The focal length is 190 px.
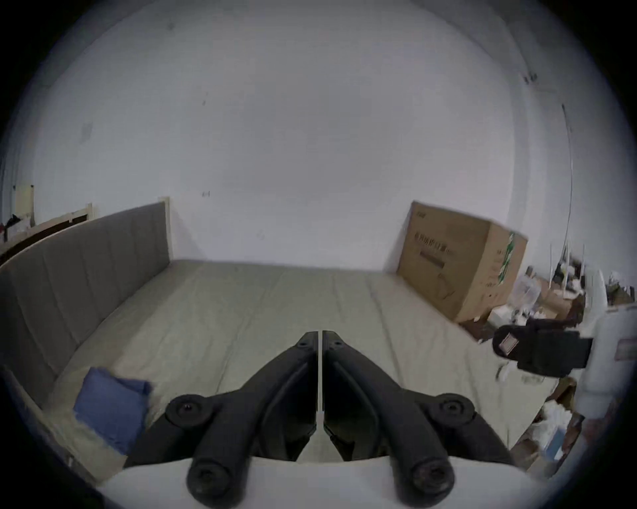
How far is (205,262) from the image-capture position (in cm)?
98.1

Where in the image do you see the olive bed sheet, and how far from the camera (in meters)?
[262, 309], 0.681 meters

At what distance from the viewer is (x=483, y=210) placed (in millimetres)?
1211

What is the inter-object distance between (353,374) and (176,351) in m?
0.580

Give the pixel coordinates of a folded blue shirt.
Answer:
(112,409)

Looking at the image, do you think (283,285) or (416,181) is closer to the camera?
(283,285)

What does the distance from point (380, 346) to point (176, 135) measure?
56.50 inches

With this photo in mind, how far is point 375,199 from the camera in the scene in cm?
106.7

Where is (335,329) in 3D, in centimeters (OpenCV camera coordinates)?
(6.0, 26.0, 62.8)

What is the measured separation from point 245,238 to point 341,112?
35.68 inches

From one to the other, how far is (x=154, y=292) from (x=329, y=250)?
37.86 inches

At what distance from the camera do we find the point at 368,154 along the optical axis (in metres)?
0.965

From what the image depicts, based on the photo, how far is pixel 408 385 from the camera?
408mm

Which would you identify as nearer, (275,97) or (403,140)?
(275,97)

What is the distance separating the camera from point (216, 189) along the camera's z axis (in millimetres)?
904

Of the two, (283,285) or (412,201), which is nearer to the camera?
(283,285)

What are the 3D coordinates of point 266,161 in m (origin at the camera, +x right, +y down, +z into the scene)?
(-0.279, -0.503, 0.900)

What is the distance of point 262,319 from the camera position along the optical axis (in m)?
0.626

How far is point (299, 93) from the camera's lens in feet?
2.569
